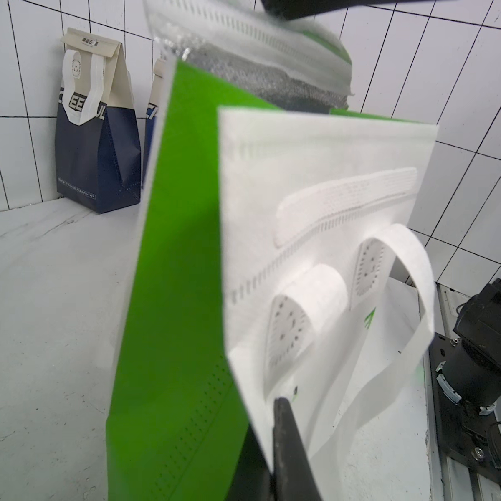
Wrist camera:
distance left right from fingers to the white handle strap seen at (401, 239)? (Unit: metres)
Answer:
0.069 right
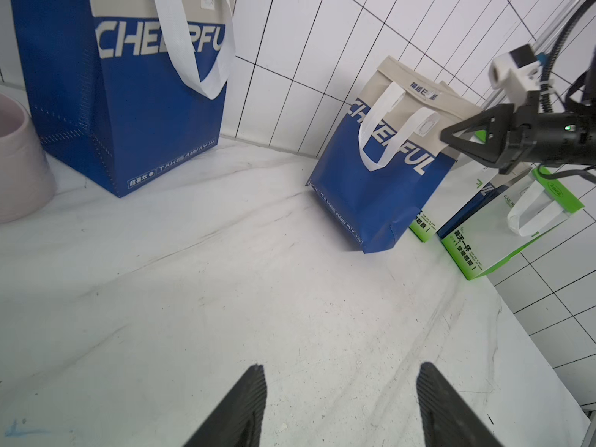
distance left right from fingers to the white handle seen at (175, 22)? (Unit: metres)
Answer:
0.159 left
